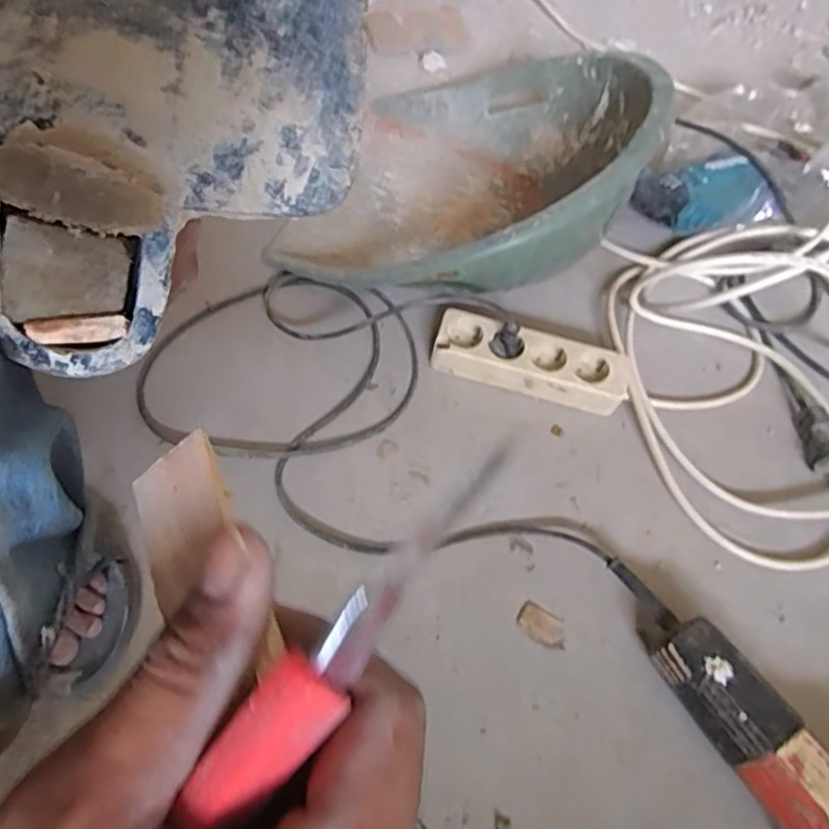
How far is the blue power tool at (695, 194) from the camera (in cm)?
78.4
